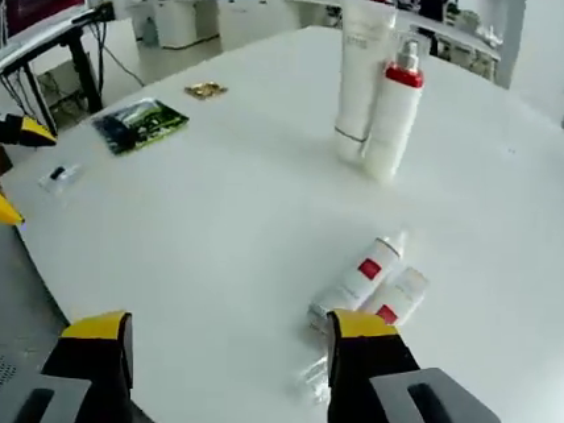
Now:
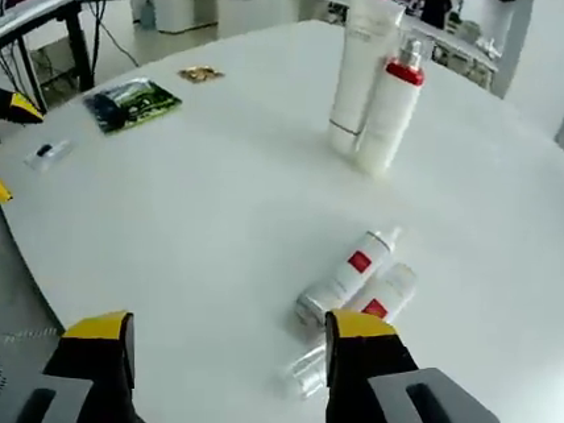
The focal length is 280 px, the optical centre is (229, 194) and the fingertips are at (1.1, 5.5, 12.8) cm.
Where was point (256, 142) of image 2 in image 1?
[264, 155]
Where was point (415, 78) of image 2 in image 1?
[415, 80]
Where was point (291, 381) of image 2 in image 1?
[304, 387]
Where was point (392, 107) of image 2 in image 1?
[394, 112]
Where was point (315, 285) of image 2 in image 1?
[324, 292]
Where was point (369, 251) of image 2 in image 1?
[379, 258]
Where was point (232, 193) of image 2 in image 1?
[243, 207]
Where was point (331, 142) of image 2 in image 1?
[337, 150]
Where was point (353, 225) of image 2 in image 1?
[361, 230]
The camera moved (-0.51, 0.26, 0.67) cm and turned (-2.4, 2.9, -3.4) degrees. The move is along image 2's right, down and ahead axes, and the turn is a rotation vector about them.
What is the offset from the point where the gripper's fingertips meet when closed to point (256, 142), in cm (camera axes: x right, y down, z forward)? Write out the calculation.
In image 1: (264, 155)
Lens distortion: small
With the camera's turn undone = (264, 155) rotated by (2.4, -2.9, 3.4) degrees = (252, 145)
Disparity in x = 252 - 256 = -4 px, too small to triangulate
Depth by eye: about 32.2 cm
Right of the camera = (x - centre x) * depth / focal length = (256 - 229) * 32.2 / 280 = 3.1 cm
Down from the camera = (y - centre y) * depth / focal length = (142 - 194) * 32.2 / 280 = -6.0 cm
From the fingertips = (right, down, depth) - fingertips = (3.1, -6.0, 32.2) - (1.1, 5.5, 12.8) = (2.0, -11.5, 19.4) cm
If I closed now, would that point be between the fingertips? no
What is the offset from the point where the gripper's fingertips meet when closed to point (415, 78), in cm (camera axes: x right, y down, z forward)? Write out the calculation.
In image 1: (415, 80)
Lens distortion: too large to triangulate
Depth by eye: about 19.2 cm
Right of the camera: about 16.6 cm
Down from the camera: about -10.3 cm
From the fingertips = (right, down, depth) - fingertips = (16.6, -10.3, 19.2) - (1.1, 5.5, 12.8) = (15.5, -15.8, 6.4) cm
If I closed now, would that point be between the fingertips? no
